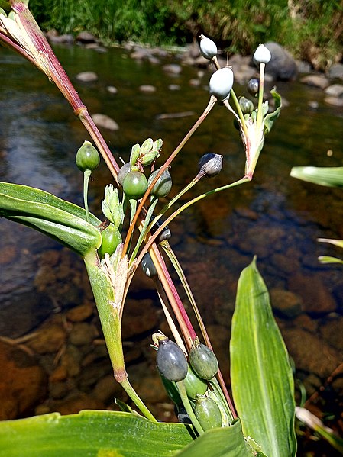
depth to the seed on stalk at pixel (171, 360) ... 5.7 inches.
the green seed bead at pixel (203, 361) z distance from camera ... 5.8 inches.
the seed on stalk at pixel (171, 360) to the thin stalk at pixel (198, 316) straight line ... 0.8 inches.
